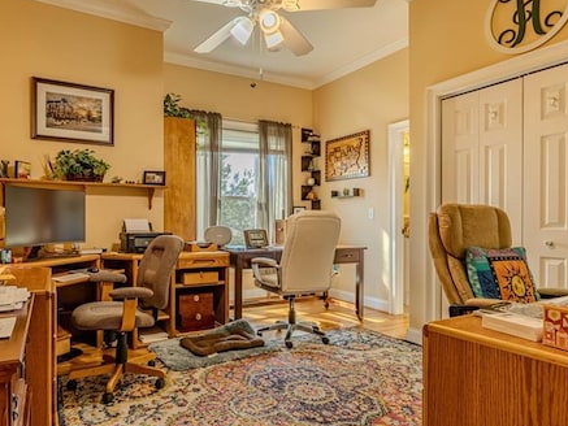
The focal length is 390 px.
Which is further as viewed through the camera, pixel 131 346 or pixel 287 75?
pixel 287 75

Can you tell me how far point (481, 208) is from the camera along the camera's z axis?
236cm

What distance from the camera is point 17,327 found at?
0.86m

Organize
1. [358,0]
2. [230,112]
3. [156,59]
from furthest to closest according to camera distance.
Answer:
[230,112], [156,59], [358,0]

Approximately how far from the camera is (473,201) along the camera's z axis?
3004 millimetres

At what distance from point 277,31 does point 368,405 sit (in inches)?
95.1

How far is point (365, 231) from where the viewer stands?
15.5 ft

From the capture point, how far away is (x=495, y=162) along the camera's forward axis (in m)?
2.87

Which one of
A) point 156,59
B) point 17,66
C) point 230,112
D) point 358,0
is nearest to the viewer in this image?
point 358,0

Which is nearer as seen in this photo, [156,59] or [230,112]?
[156,59]

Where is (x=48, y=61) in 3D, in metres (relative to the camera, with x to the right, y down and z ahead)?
(-1.96, -1.26, 3.14)

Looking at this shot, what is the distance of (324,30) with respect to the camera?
12.9 ft

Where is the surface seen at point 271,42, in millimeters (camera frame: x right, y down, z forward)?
(-101, -1198, 2803)

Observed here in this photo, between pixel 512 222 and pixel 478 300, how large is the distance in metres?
1.18

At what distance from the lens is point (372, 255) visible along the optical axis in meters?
4.64

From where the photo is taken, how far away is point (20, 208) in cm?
251

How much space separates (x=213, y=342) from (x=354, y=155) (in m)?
2.82

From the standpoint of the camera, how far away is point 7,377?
656mm

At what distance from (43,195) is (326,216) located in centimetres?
215

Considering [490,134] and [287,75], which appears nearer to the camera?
[490,134]

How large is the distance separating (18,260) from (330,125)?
12.8 ft

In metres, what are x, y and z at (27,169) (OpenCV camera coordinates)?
(-2.04, -0.35, 2.97)

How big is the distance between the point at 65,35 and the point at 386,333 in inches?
150
